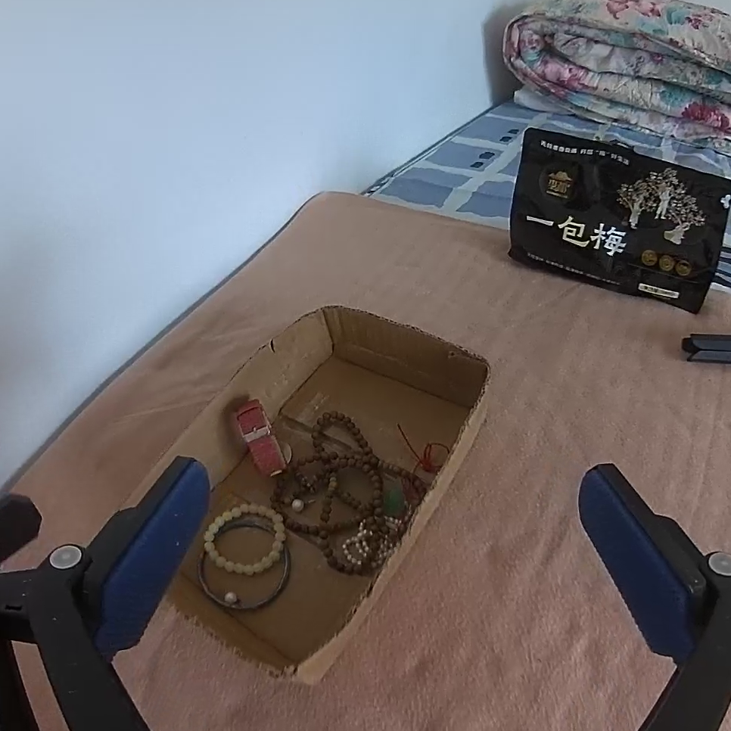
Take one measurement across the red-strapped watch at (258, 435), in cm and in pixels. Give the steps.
Actual size ≈ 5.6 cm
Endpoints: (244, 404), (276, 474)
Apparent size = √((276 - 244)² + (474 - 404)²) = 77 px
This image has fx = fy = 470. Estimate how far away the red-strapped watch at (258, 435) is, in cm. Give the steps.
Distance = focal length · actual size / apparent size = 470 · 5.6 / 77 = 34.2 cm
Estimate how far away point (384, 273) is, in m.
0.529
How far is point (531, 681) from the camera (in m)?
0.215
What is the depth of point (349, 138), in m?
0.679
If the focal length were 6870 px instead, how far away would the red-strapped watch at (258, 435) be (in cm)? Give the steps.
Distance = focal length · actual size / apparent size = 6870 · 5.6 / 77 = 499.6 cm
